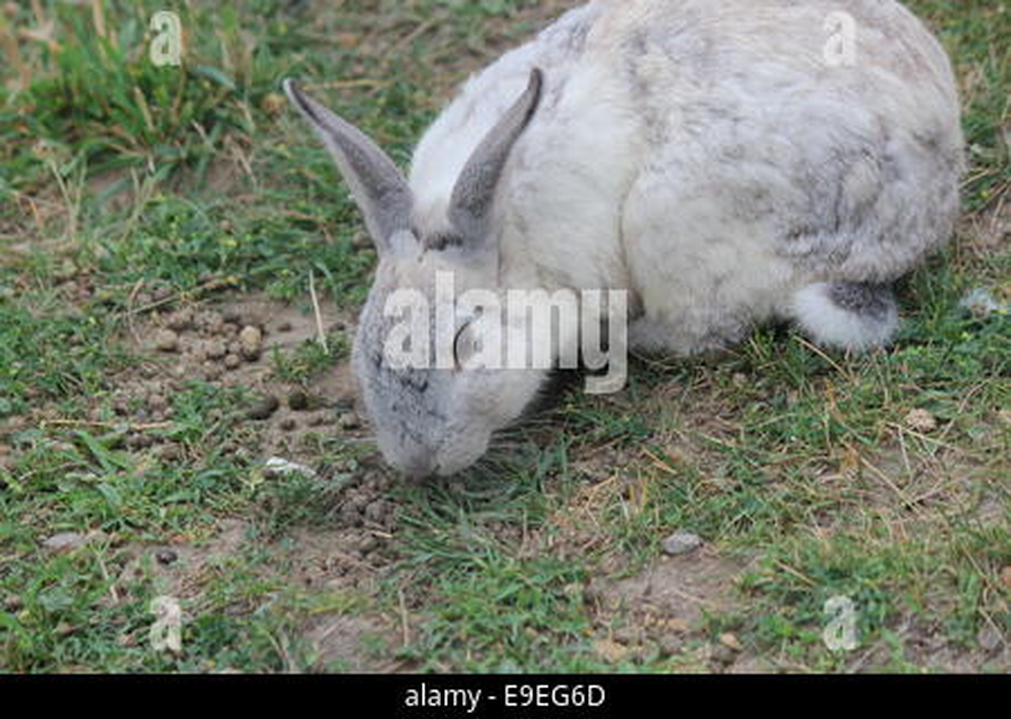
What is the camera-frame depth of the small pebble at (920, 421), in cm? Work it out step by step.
Edge pixels: (904, 419), (936, 419)
Actual size across the view: about 9.6 cm
Size in the image = 936 - 904 = 32 px
Focal length: about 1480 px
Distance = focal length * actual size / size in the image = 1480 * 9.6 / 32 = 444.0 cm
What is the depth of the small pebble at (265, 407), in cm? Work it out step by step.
Edge pixels: (248, 415), (278, 400)
Actual size across the view: about 11.1 cm
Size in the image = sqrt((278 - 248)^2 + (415 - 400)^2) = 34 px
Distance = focal length * actual size / size in the image = 1480 * 11.1 / 34 = 483.2 cm
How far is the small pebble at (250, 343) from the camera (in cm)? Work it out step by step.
Edge pixels: (250, 325), (250, 361)
Actual size across the view: about 12.9 cm
Size in the image = 361 - 325 = 36 px
Distance = focal length * actual size / size in the image = 1480 * 12.9 / 36 = 530.3 cm
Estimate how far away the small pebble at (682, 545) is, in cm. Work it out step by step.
Edge pixels: (661, 547), (701, 538)
Actual size across the view: about 11.5 cm
Size in the image = sqrt((701 - 661)^2 + (547 - 538)^2) = 41 px
Distance = focal length * actual size / size in the image = 1480 * 11.5 / 41 = 415.1 cm
